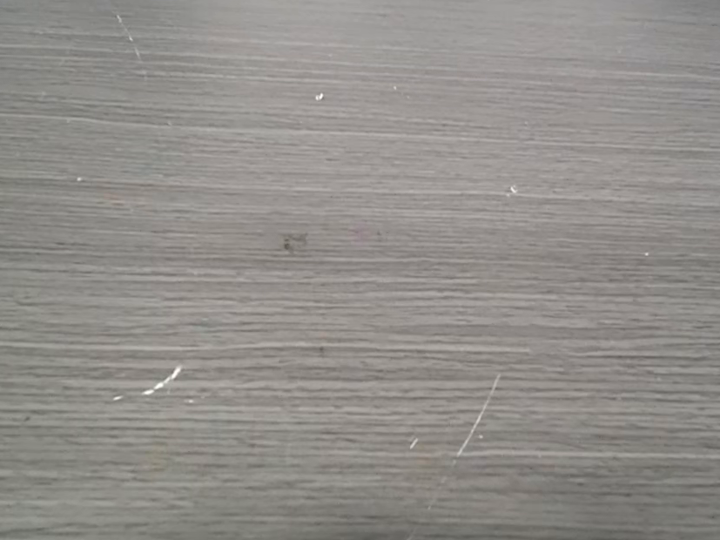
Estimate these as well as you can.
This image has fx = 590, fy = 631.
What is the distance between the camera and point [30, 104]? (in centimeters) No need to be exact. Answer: The depth is 26 centimetres.
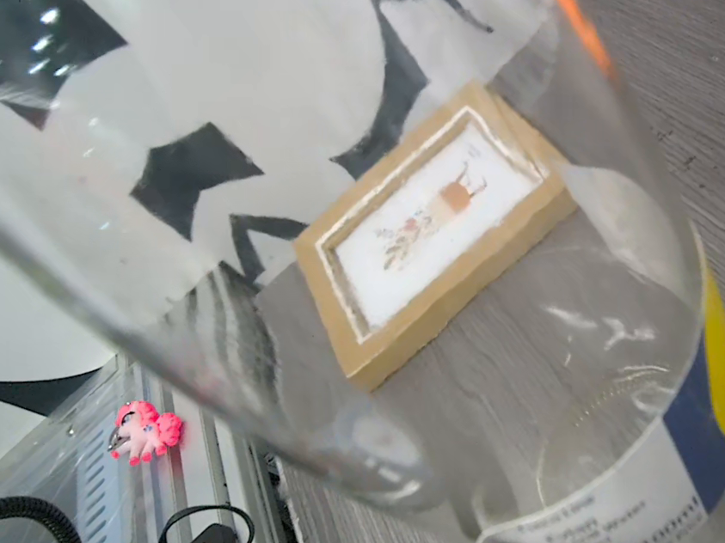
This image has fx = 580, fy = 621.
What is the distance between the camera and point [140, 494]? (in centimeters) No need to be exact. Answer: The depth is 42 centimetres.
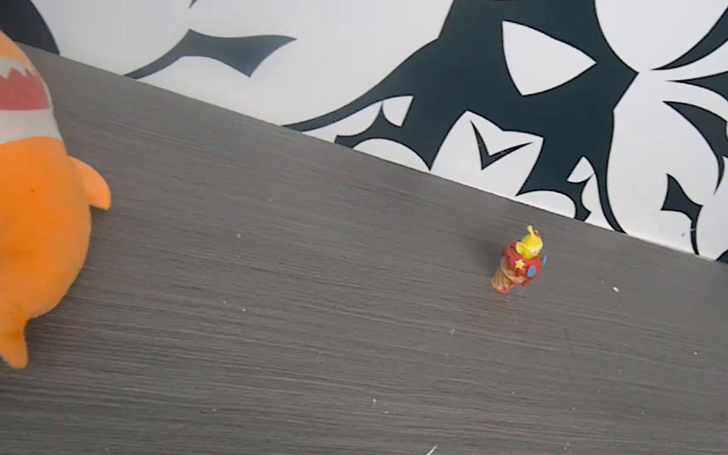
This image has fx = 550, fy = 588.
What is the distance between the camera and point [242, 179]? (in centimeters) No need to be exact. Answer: The depth is 54 centimetres.
